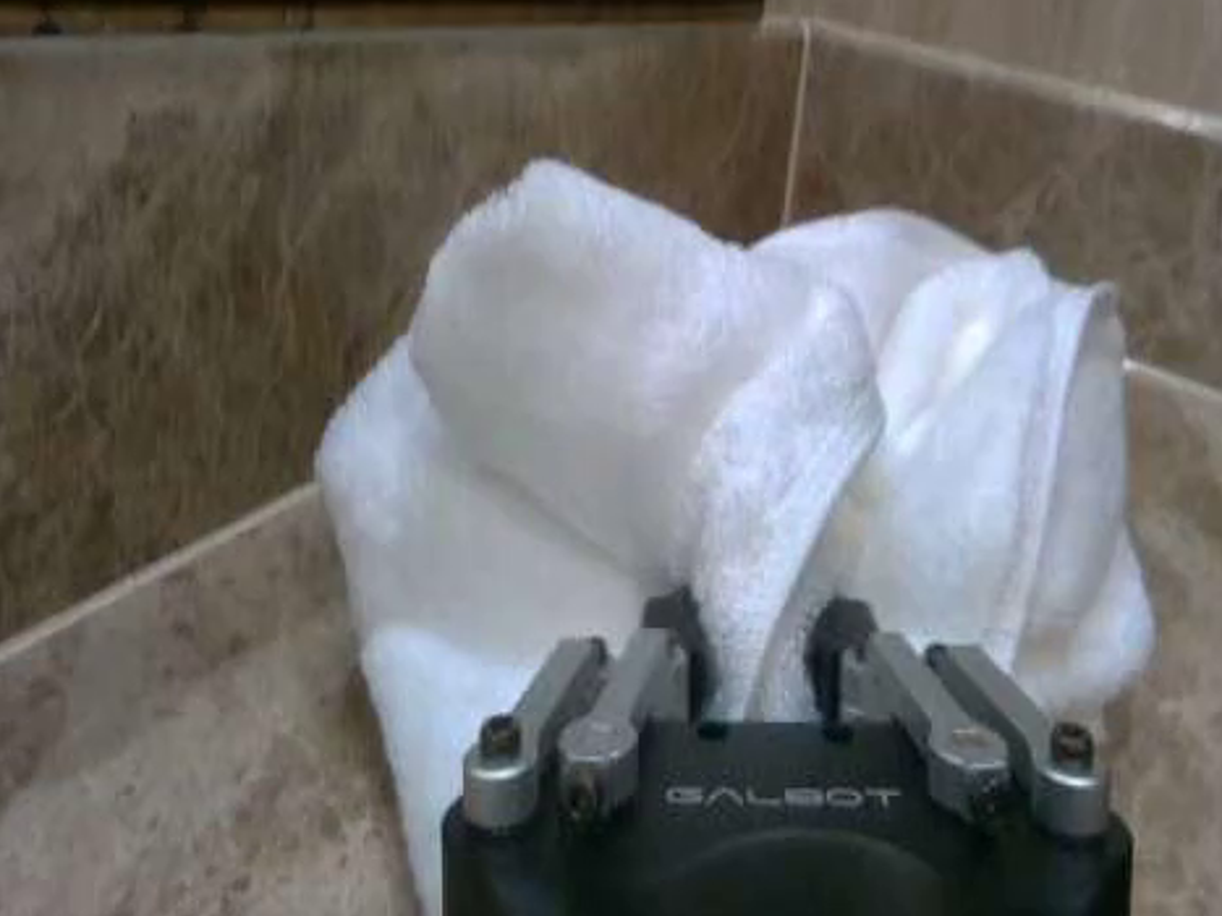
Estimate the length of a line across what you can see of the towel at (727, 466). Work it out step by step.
Physical span: about 21.7 cm
Edge pixels: (350, 600), (1118, 329)
Span in the image = sqrt((1118 - 350)^2 + (600 - 329)^2) = 814 px
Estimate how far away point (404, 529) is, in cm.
21.9
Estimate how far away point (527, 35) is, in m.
0.352
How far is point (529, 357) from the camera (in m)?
0.197
